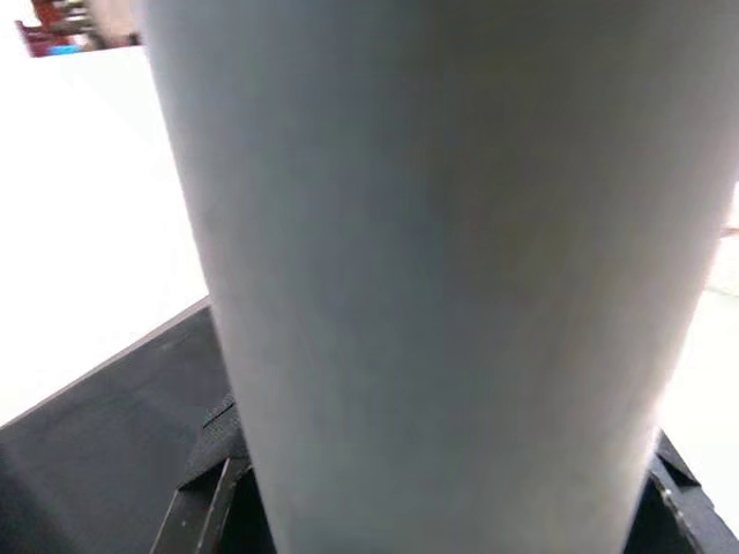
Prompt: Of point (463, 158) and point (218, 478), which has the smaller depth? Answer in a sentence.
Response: Out of point (463, 158) and point (218, 478), closest to the camera is point (463, 158).

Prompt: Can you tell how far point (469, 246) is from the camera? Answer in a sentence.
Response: The range from the camera to point (469, 246) is 39 mm.

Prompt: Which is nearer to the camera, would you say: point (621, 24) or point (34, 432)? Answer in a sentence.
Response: Between point (621, 24) and point (34, 432), the one closer to the camera is point (621, 24).

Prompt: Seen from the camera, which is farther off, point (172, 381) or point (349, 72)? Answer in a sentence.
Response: Comparing point (172, 381) with point (349, 72), the object at greater depth is point (172, 381).

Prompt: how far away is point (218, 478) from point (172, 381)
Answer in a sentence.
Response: The distance from point (172, 381) to point (218, 478) is 215 mm.

